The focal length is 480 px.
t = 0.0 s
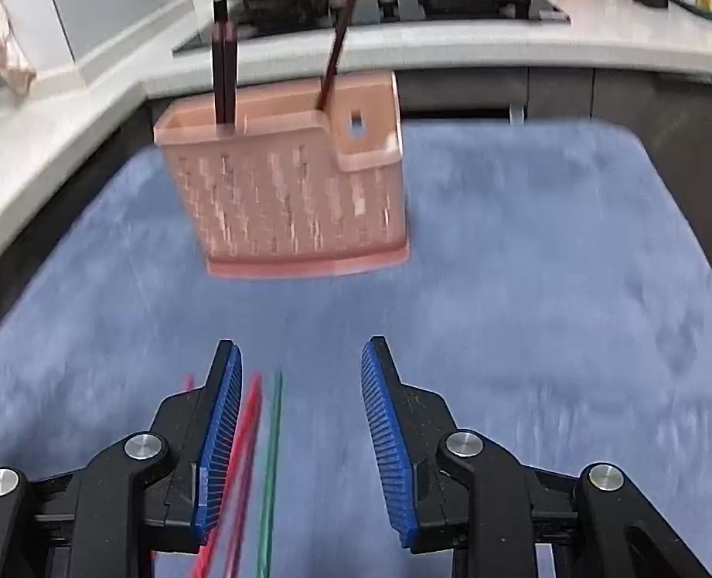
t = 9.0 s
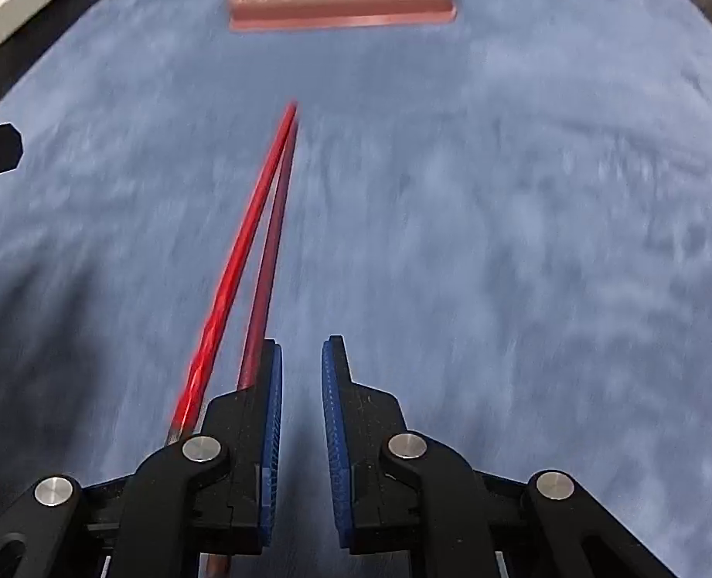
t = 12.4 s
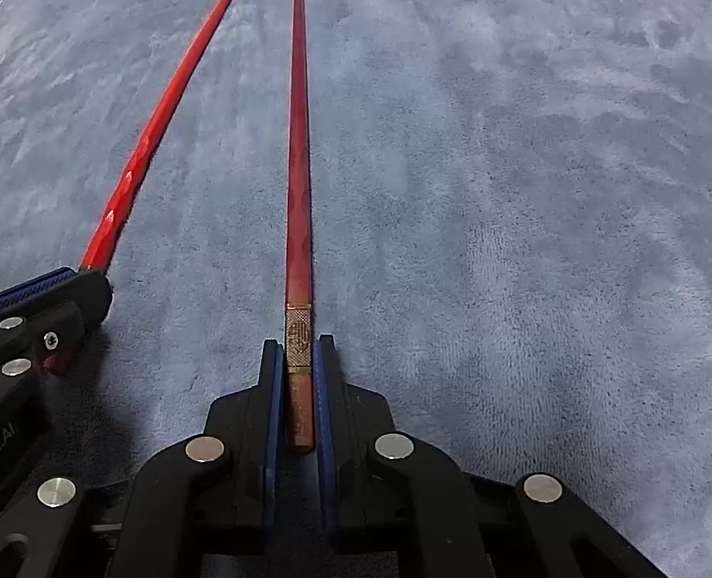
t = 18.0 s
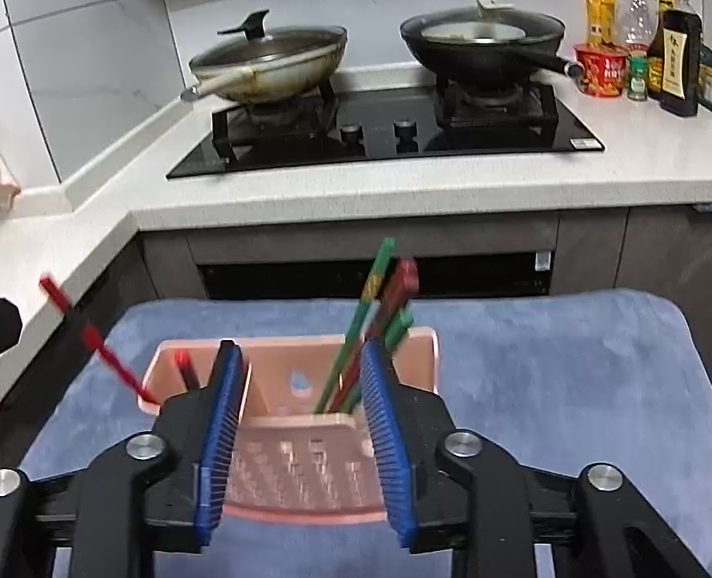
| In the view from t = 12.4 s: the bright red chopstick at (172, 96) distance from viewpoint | 18.6 cm |
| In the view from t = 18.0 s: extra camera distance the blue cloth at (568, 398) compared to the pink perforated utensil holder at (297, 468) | 11.0 cm |
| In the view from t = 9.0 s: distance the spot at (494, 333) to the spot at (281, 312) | 9.2 cm |
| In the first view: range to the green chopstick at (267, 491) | 28.3 cm |
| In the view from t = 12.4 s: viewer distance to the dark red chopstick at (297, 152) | 16.3 cm |
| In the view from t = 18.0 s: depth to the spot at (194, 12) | 103.1 cm |
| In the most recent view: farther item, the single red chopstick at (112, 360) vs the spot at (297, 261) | The spot at (297, 261) |
